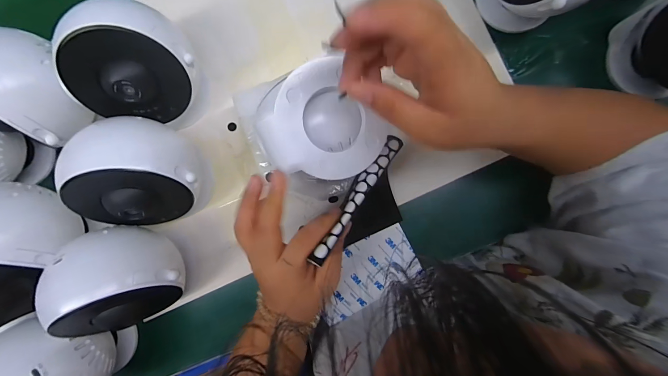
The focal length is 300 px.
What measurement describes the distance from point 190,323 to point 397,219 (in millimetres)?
297

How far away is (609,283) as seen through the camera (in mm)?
206

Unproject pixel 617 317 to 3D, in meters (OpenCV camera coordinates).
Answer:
(0.175, 0.080, 0.184)

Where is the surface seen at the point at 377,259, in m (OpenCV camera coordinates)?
(0.048, 0.080, 0.330)

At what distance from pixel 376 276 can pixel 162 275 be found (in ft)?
0.691

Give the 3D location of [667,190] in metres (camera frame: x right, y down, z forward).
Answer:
(0.239, 0.001, 0.214)

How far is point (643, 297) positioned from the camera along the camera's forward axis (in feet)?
0.603

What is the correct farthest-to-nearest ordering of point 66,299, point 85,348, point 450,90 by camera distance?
point 85,348 > point 66,299 > point 450,90

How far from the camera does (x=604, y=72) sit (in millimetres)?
326

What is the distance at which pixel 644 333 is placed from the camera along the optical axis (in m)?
0.171

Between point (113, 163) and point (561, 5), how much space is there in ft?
1.275

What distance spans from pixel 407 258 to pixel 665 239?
0.194m

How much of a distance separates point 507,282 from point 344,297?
0.163 metres

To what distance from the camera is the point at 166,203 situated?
0.921 feet

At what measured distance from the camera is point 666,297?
0.175 meters

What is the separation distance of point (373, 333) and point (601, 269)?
0.228 metres

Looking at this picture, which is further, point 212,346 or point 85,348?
point 212,346

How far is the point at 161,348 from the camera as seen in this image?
0.361m

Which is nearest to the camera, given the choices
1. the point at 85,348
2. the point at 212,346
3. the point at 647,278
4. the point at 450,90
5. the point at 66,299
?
the point at 450,90

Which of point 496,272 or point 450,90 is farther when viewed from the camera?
point 496,272

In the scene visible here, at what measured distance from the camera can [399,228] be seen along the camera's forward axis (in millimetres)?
329

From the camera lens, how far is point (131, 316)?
273mm
